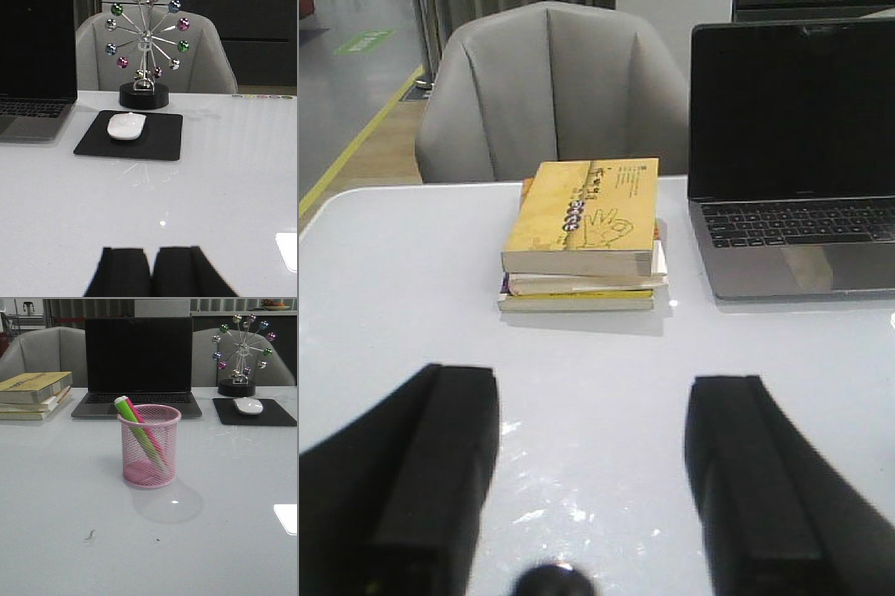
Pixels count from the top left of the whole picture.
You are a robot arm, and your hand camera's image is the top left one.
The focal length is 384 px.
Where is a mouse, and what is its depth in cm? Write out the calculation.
Position in the image: (126, 125)
Endpoints: (107, 124), (143, 128)
Span in pixels = √((143 - 107)² + (128 - 124)²) = 36 px
Physical span ≈ 6.0 cm
Depth = focal length × physical span / span in pixels = 384 × 6.0 / 36 = 64.0 cm
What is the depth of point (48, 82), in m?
0.796
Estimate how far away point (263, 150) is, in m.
0.618
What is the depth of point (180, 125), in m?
0.703
